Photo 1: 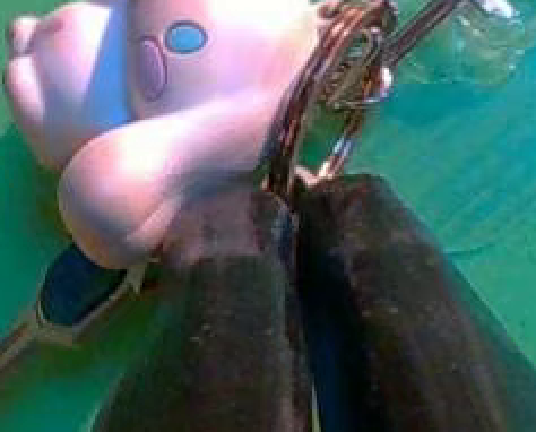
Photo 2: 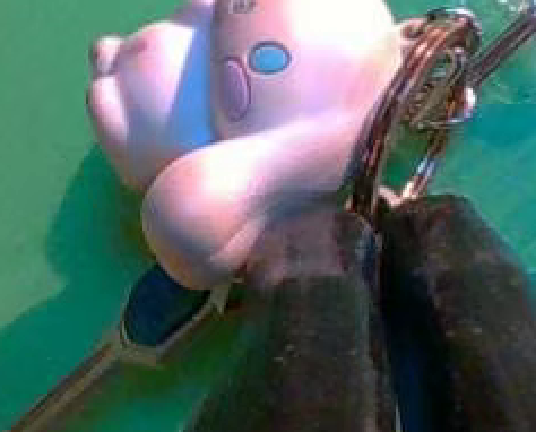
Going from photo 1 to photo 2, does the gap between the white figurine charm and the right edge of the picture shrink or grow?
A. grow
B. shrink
B
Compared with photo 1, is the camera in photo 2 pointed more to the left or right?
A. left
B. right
A
